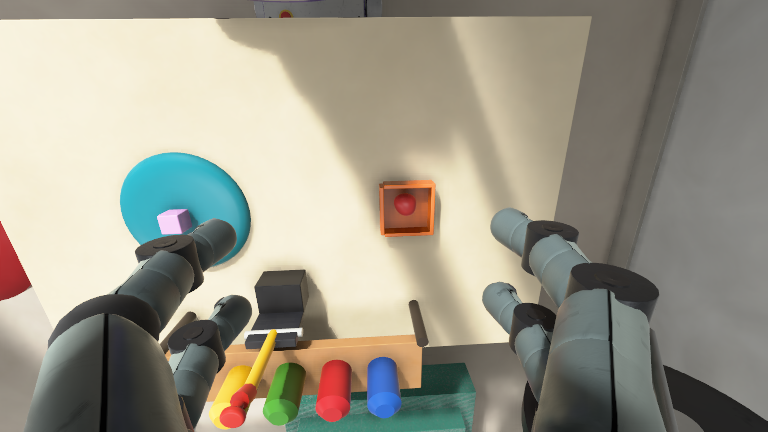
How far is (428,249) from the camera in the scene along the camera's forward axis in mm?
651

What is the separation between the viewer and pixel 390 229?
615mm

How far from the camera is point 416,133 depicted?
0.565 m

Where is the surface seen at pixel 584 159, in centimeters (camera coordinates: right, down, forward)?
(98.7, -27.8, 148.4)

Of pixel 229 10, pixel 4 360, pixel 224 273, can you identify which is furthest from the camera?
pixel 4 360

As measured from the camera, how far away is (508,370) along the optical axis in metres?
1.939

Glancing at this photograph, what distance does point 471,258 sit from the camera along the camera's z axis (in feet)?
2.181

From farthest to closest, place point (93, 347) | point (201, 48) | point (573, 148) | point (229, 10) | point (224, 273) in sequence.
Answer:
point (573, 148), point (229, 10), point (224, 273), point (201, 48), point (93, 347)

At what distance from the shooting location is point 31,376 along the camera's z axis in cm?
173.9

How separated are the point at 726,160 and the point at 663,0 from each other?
2.357ft

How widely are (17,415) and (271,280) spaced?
2582 mm

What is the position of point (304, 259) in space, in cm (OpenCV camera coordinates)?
(-16.9, 9.3, 64.2)

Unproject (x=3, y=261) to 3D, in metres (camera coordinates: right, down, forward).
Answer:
(-1.171, 0.140, 0.928)

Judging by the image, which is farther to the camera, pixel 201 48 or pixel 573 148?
pixel 573 148

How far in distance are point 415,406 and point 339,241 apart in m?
0.858

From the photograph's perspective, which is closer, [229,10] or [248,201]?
[248,201]

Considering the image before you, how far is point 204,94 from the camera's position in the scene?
522 mm

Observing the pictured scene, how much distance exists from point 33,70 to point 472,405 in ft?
4.852

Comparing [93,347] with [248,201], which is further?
[248,201]

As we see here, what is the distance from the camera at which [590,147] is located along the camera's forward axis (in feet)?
4.807

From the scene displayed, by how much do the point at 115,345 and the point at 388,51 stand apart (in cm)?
55.5

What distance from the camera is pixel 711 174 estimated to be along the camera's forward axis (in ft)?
3.876

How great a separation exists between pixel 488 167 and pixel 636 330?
22.45 inches
